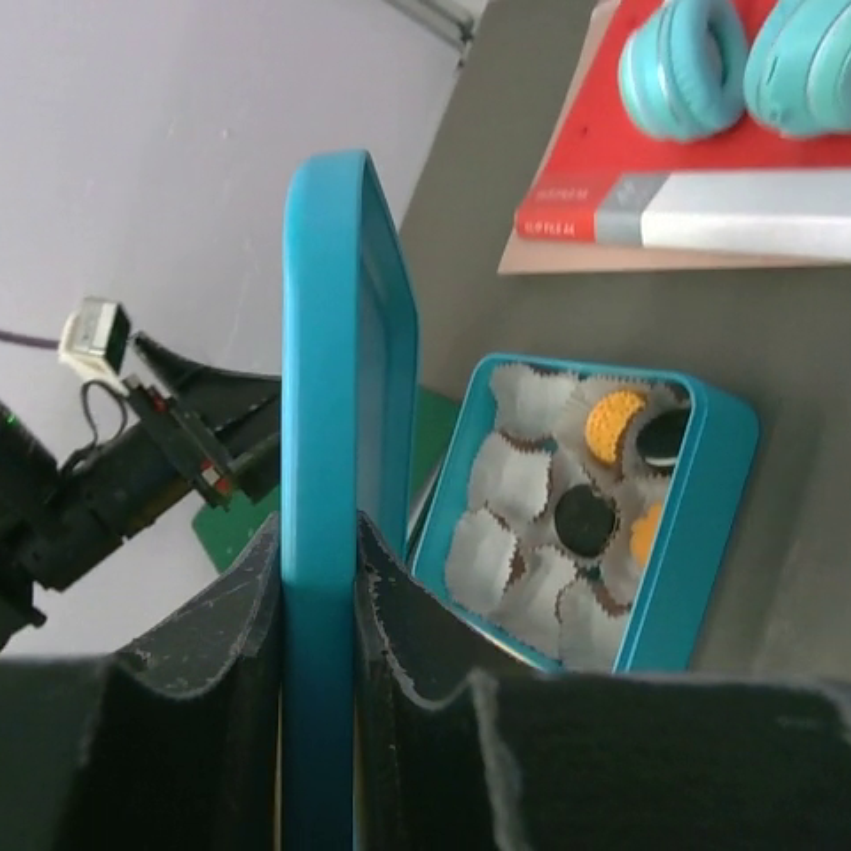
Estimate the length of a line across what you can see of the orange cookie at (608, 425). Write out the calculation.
Real size ≈ 4.7 cm
Edge pixels: (594, 456), (626, 390)
Size in the image = sqrt((626 - 594)^2 + (456 - 390)^2) = 73 px
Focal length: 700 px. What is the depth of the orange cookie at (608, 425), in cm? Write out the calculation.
Distance from the camera = focal length * real size / size in the image = 700 * 4.7 / 73 = 45.1 cm
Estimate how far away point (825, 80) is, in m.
0.325
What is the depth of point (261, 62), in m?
0.730
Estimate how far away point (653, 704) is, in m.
0.033
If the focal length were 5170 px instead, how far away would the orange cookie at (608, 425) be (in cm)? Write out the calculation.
Distance from the camera = focal length * real size / size in the image = 5170 * 4.7 / 73 = 332.9 cm
